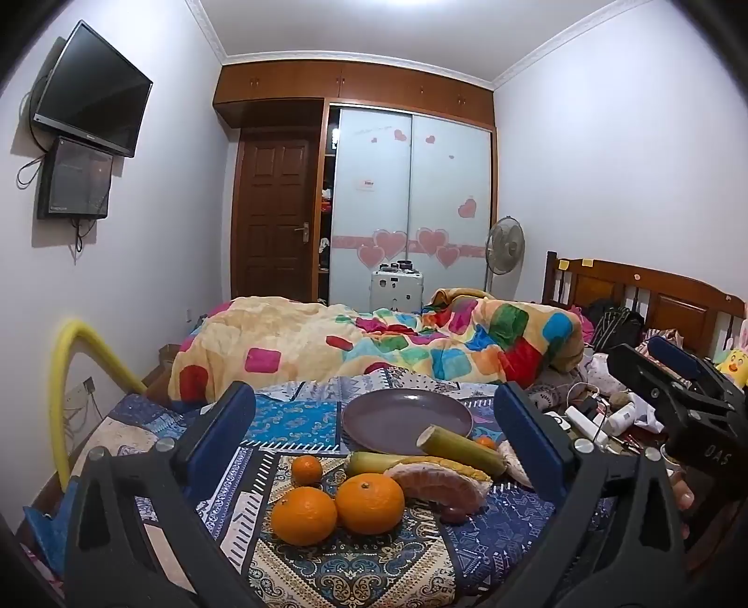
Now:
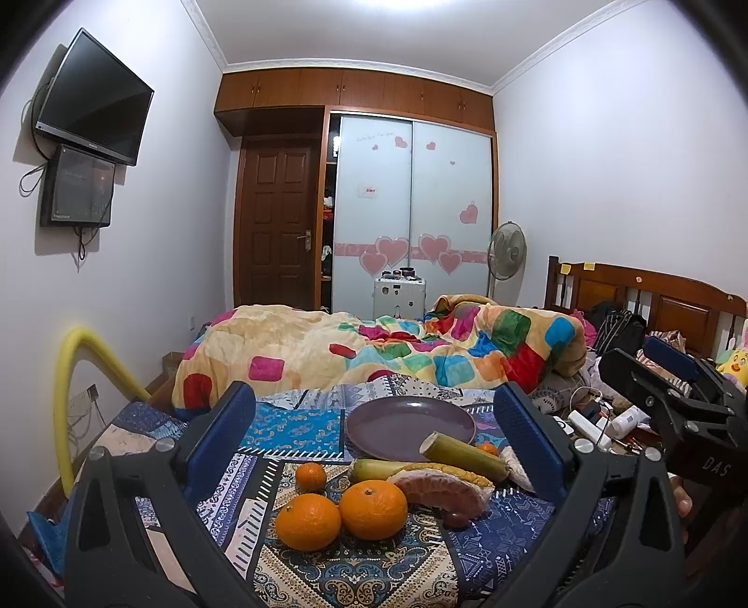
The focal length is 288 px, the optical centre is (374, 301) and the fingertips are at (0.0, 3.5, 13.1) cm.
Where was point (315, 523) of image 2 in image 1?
[310, 517]
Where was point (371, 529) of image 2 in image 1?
[367, 523]
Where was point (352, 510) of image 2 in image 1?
[348, 503]
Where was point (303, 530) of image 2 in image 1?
[298, 524]
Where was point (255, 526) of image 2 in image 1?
[251, 520]
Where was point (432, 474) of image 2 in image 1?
[429, 468]
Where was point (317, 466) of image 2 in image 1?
[313, 458]
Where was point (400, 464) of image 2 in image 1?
[397, 457]
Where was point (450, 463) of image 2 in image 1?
[448, 457]
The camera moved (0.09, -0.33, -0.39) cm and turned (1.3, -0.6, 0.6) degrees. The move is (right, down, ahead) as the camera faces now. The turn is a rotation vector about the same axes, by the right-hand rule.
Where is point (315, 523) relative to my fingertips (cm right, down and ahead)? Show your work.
Match in image 1: (310, 517)
Lens distortion: too large to triangulate
Depth by eye: about 18.5 cm
Right of the camera: about -5.0 cm
Down from the camera: about 18.7 cm
Offset = (right, down, depth) - fingertips = (-5.0, 18.7, 18.5) - (0.0, 3.5, 13.1) = (-5.0, 15.2, 5.4) cm
If I closed now, would that point be between the fingertips? no
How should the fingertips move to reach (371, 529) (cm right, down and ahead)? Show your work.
Match in image 1: (367, 523)
Lens distortion: too large to triangulate
Depth by eye: about 19.6 cm
Right of the camera: about -0.3 cm
Down from the camera: about 20.2 cm
Offset = (right, down, depth) - fingertips = (-0.3, 20.2, 19.6) - (0.0, 3.5, 13.1) = (-0.3, 16.7, 6.5) cm
If I closed now, would that point be between the fingertips? no
